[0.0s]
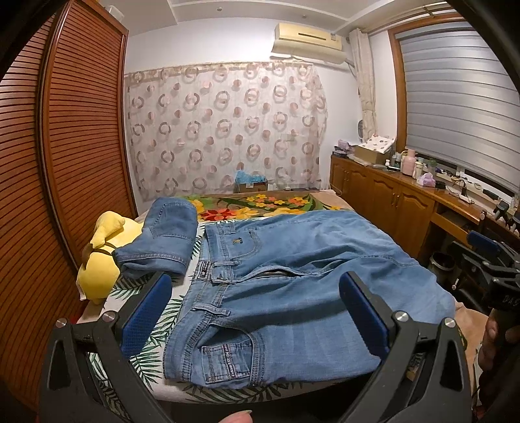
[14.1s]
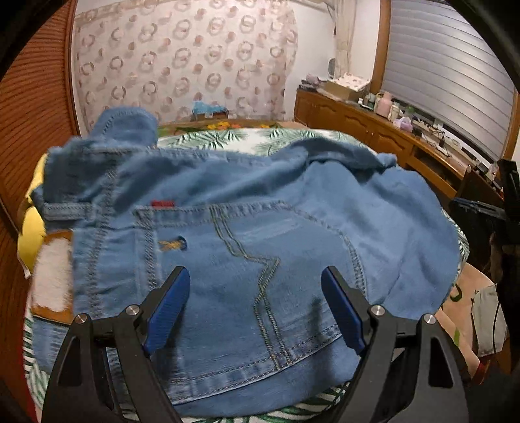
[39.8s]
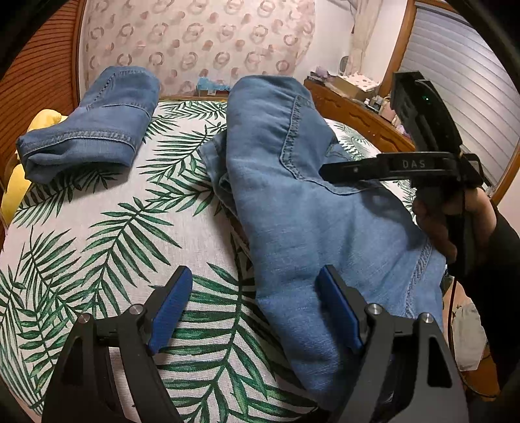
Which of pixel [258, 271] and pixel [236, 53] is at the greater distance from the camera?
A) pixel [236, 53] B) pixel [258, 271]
A

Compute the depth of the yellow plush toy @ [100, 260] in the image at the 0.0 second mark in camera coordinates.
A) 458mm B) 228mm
A

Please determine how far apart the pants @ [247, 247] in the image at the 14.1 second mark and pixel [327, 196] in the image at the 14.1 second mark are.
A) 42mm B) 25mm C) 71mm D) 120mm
D

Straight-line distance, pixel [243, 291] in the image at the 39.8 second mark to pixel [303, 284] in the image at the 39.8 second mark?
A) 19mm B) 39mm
B

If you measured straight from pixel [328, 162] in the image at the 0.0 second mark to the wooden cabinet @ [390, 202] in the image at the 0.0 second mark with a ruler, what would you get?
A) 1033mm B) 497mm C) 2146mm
A

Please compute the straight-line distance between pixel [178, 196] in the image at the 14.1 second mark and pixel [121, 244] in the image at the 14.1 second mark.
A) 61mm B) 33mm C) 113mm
A

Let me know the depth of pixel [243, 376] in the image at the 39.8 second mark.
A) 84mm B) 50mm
A

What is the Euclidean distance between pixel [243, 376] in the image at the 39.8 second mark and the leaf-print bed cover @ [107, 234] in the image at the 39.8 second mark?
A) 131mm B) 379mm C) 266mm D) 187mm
A

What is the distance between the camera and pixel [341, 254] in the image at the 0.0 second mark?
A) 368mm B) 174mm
A

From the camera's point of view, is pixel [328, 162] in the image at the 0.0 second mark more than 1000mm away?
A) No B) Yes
B

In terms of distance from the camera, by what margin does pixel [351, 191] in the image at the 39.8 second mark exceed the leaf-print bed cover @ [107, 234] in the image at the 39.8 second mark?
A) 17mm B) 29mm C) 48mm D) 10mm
B

